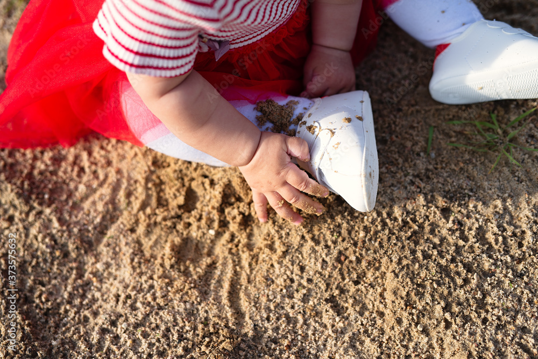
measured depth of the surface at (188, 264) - 0.407 m
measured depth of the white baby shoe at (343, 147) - 0.345 m
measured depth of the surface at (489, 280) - 0.364 m
